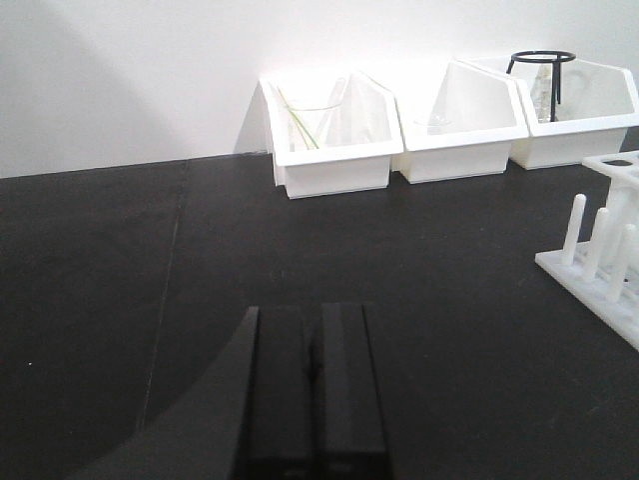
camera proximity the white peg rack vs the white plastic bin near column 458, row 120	The white peg rack.
